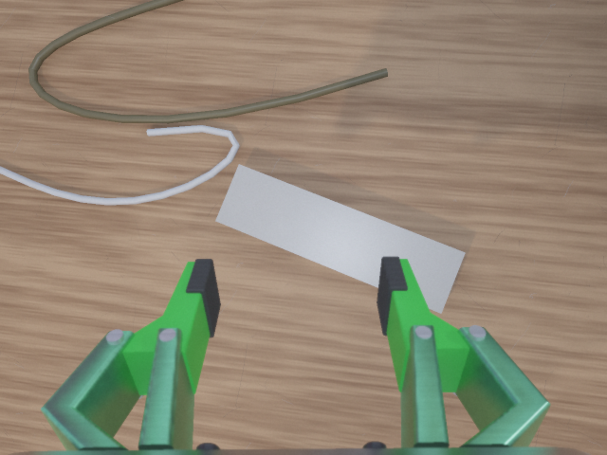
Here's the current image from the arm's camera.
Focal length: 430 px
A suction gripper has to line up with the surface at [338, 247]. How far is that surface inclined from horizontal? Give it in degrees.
Around 0 degrees.

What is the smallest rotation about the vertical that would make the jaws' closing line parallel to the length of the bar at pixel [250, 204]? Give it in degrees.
Around 23 degrees.

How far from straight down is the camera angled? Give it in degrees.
Around 7 degrees.

